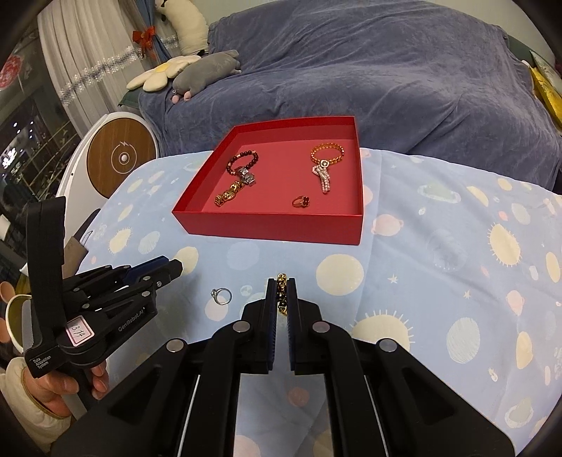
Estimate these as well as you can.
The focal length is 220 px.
pixel [255, 410] distance from viewpoint ... 14.3 cm
nearest to cam (pixel [321, 255]|pixel [142, 142]) ... pixel [321, 255]
distance from pixel [106, 215] to pixel [142, 142] ... 75.8 cm
pixel [111, 218] camera distance ... 39.8 cm
pixel [106, 215] depth from viewpoint ... 41.7 cm
pixel [262, 247] observed depth ... 25.8 cm
depth at pixel [400, 84] ... 55.3 cm
